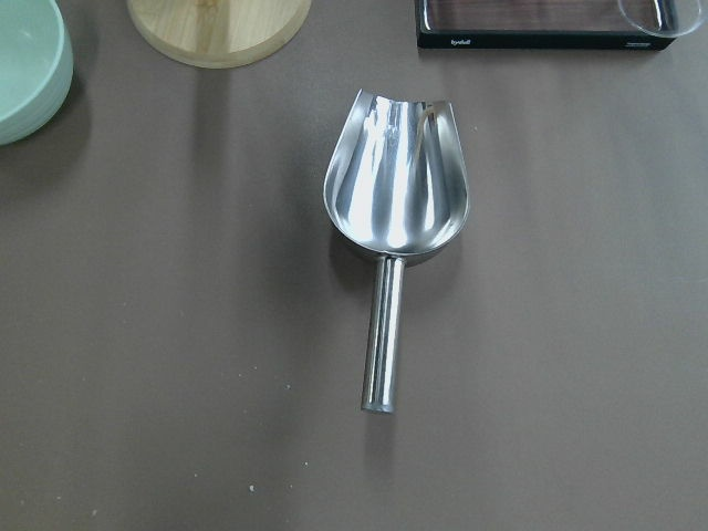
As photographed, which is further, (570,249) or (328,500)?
(570,249)

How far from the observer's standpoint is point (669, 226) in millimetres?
376

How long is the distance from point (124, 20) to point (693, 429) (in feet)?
1.690

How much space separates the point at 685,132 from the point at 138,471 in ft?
1.520

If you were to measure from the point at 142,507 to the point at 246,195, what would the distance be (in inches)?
8.45

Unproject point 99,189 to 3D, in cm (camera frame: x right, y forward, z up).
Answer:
(-18.5, 37.0, 5.4)

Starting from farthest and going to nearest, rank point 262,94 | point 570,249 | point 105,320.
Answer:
point 262,94 → point 570,249 → point 105,320

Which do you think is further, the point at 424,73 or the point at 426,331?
the point at 424,73

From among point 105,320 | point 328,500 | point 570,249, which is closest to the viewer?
point 328,500

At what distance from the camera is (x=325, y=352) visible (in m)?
0.344

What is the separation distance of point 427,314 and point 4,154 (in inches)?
12.96

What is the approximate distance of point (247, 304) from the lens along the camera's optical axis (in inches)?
13.81

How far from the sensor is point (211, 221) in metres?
0.366

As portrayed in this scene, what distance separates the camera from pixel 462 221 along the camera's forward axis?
1.072ft

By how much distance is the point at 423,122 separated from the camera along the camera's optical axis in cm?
37.1

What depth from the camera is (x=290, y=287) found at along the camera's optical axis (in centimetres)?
35.5

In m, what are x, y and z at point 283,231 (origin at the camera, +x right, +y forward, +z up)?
(-0.051, 0.366, 0.023)

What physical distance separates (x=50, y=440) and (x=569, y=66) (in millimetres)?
463

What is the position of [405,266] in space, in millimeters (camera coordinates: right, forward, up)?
(32, 331, -1)

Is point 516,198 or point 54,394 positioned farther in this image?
point 516,198

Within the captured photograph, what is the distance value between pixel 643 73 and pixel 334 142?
25.6 centimetres

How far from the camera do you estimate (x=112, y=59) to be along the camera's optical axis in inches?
15.70

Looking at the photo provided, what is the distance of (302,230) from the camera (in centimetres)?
36.6
